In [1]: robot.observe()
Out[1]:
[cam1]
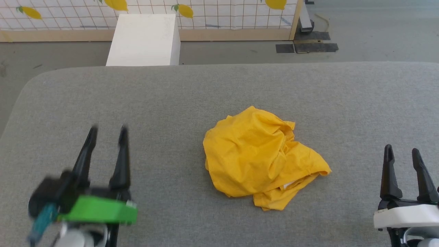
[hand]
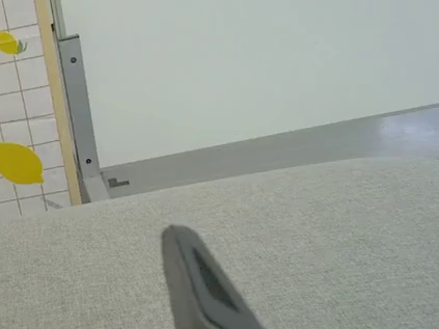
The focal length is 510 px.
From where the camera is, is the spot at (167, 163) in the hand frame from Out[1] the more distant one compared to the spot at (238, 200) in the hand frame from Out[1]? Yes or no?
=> Yes.
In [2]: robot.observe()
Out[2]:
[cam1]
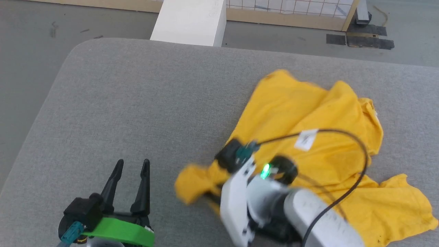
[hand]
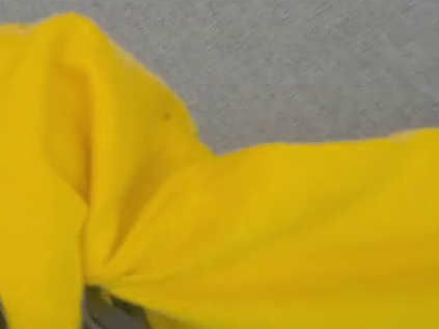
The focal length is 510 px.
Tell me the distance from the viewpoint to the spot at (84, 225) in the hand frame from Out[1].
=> Close to 379 mm.
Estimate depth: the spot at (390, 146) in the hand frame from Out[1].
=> Estimated at 1261 mm.
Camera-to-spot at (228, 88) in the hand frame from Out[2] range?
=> The spot at (228, 88) in the hand frame from Out[2] sits about 200 mm away.
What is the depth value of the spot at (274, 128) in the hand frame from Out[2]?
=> It's about 195 mm away.
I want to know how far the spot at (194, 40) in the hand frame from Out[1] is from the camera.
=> It's roughly 1047 mm from the lens.
